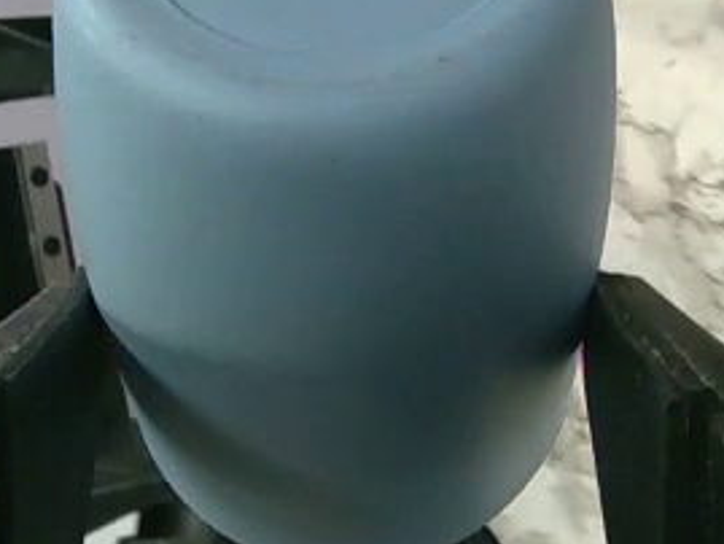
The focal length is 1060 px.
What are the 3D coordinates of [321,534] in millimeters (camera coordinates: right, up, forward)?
(-5, -34, 145)

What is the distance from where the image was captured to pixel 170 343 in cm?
11.9

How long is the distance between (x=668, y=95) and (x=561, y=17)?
418 mm

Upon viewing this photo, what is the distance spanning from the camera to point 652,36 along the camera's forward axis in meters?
0.511

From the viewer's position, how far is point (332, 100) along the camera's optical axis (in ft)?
0.300

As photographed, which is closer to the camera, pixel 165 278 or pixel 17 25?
pixel 165 278

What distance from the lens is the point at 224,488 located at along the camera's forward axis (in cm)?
14.2

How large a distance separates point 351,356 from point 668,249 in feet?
1.253

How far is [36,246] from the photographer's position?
0.969 feet

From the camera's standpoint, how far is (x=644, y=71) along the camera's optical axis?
20.14 inches

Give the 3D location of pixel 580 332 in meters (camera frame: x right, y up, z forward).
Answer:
(0.028, -0.008, 0.139)

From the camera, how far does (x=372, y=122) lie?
0.092 metres

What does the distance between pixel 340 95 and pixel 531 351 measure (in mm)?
47

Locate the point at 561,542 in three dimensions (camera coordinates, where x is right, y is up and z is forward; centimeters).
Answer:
(8.9, -12.0, 48.5)

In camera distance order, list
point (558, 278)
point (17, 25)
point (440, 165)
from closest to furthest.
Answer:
point (440, 165) < point (558, 278) < point (17, 25)

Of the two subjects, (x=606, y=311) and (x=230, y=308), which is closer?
(x=230, y=308)

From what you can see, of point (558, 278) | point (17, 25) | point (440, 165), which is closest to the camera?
point (440, 165)

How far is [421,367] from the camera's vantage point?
11.6cm

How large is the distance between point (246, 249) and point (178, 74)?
0.018 metres

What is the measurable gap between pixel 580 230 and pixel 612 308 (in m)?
0.013

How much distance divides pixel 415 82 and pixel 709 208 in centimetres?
38.8

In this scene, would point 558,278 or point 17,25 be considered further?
point 17,25

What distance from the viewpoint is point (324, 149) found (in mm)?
93
